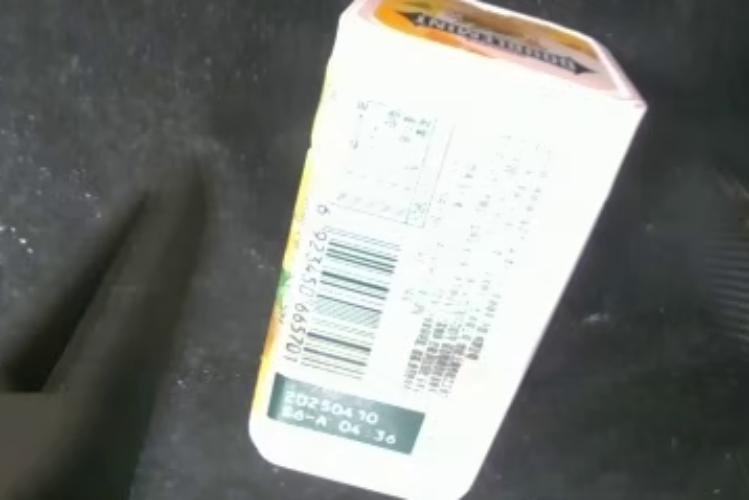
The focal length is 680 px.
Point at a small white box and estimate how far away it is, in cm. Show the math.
Position in the image: (446, 241)
Edges: (293, 210), (565, 282)
Size in pixels = sqrt((565 - 293)^2 + (282 - 210)^2) = 281 px
Physical size: about 4.1 cm
Distance from the camera = focal length * physical size / size in pixels = 680 * 4.1 / 281 = 9.9 cm
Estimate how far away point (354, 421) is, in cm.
11.2
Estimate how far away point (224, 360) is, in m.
0.16
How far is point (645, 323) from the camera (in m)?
0.14
